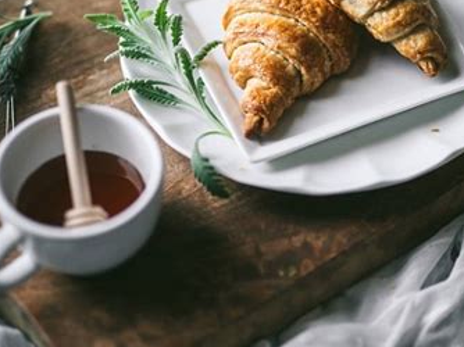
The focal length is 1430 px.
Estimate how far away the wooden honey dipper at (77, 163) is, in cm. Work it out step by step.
Edge pixels: (68, 81), (78, 227)
Physical size: about 7.7 cm
Size in pixels = sqrt((78 - 68)^2 + (227 - 81)^2) = 146 px
Distance = focal length * physical size / size in pixels = 1430 * 7.7 / 146 = 75.4 cm
